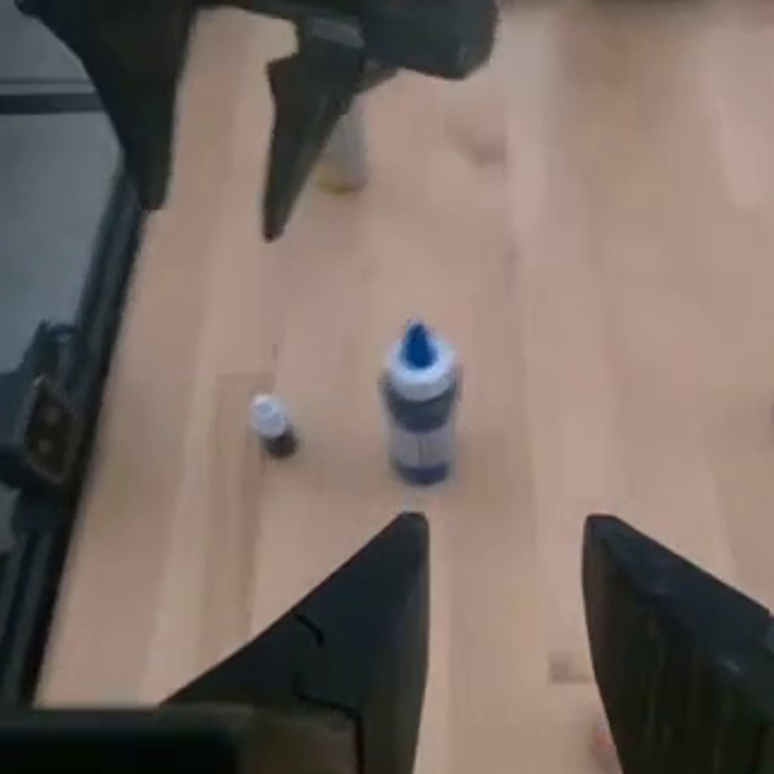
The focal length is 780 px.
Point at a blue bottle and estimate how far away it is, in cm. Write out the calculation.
Location: (421, 381)
Edge pixels: (385, 403), (455, 403)
Size in the image = 455 - 385 = 70 px
Real size ≈ 3.1 cm
Distance = focal length · real size / size in the image = 780 · 3.1 / 70 = 34.5 cm
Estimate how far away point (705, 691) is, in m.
0.070
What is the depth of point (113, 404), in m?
0.437
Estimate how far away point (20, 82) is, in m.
1.849
